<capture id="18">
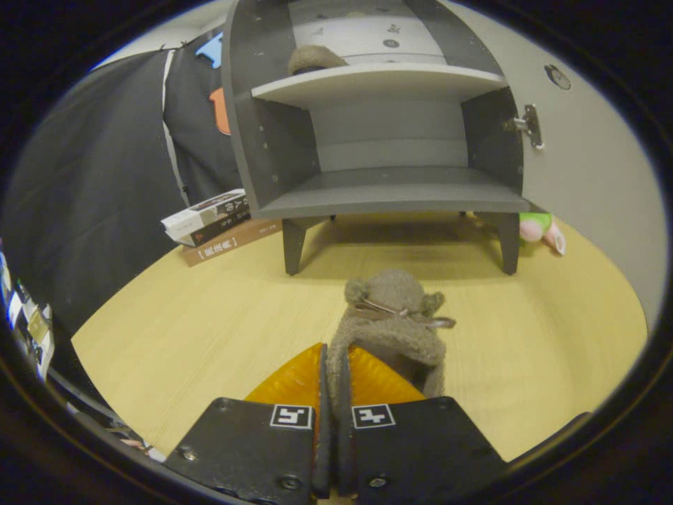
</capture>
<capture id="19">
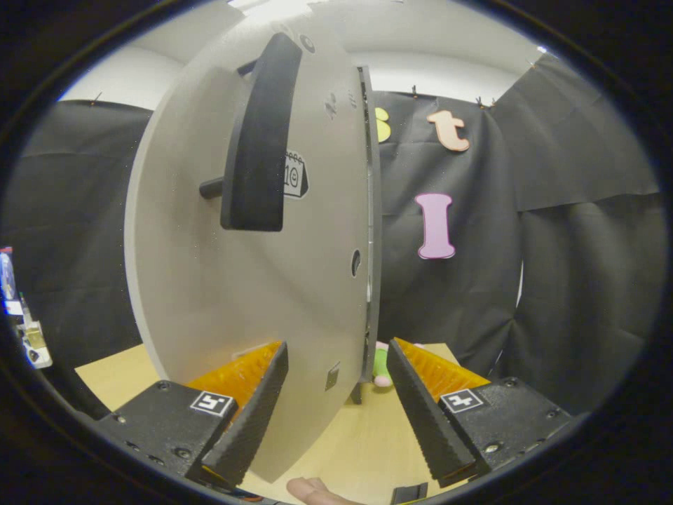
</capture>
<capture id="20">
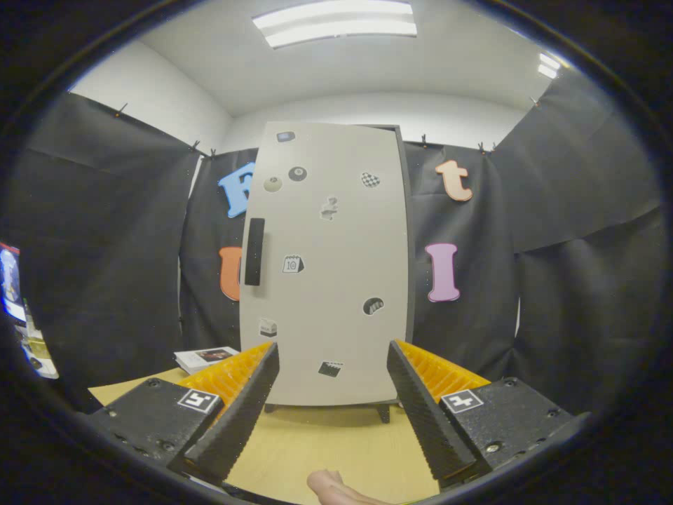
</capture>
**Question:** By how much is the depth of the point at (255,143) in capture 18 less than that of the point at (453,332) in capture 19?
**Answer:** 567 millimetres

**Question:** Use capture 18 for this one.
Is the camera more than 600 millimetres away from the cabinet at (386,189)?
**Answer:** no

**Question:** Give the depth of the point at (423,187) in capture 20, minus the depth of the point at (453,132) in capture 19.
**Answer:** 303 millimetres

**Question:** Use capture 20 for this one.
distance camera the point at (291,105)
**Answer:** about 1813 millimetres

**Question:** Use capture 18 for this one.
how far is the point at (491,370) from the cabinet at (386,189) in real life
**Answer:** about 281 millimetres

